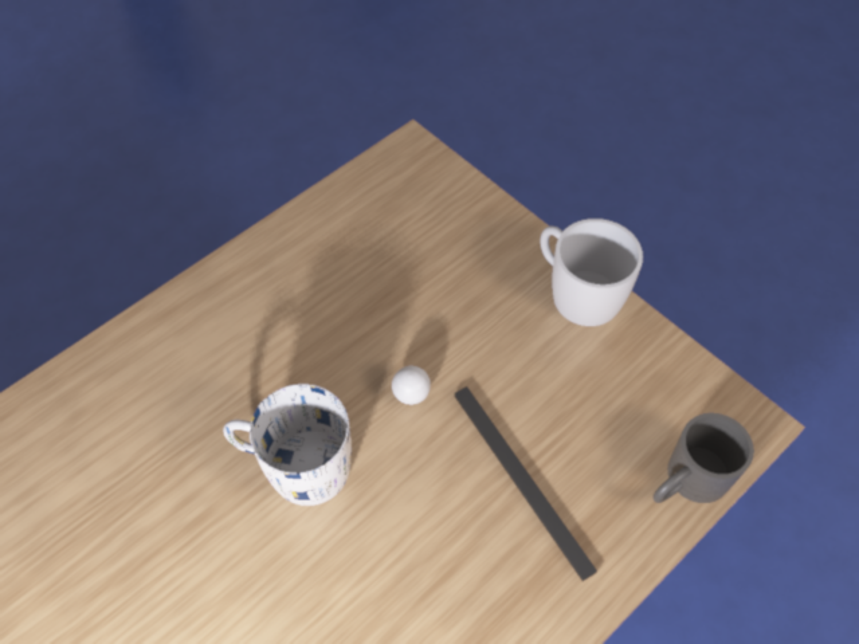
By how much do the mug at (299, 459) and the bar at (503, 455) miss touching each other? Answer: 13 centimetres
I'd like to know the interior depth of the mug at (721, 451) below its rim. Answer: 7 centimetres
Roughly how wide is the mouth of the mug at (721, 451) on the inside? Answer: 6 centimetres
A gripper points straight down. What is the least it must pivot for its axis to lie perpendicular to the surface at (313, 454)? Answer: 0 degrees
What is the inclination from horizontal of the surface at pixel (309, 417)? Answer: 85 degrees
